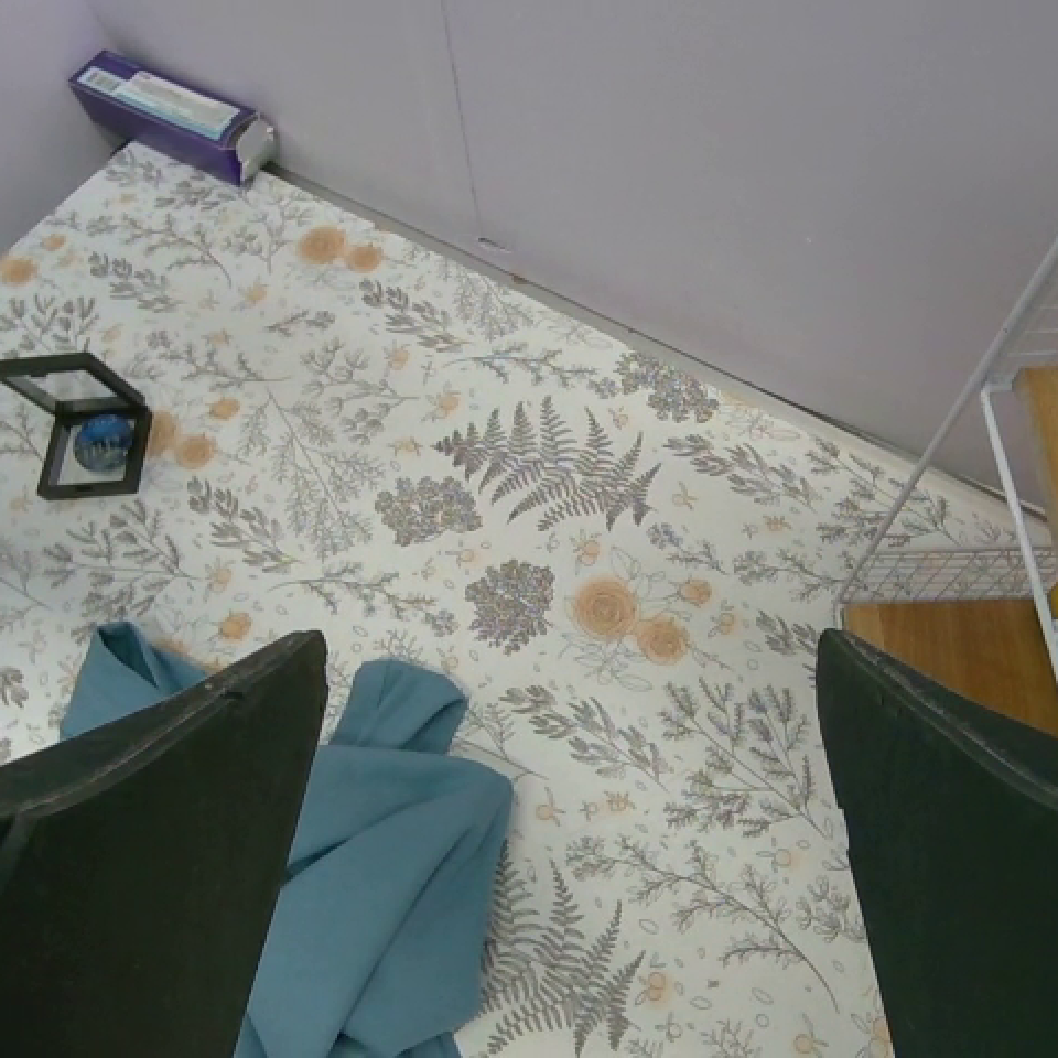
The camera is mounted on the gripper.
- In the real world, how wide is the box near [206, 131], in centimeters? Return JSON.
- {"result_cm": 5.5}
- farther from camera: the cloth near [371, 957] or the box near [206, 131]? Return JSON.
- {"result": "box"}
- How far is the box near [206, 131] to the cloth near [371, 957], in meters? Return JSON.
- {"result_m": 0.605}
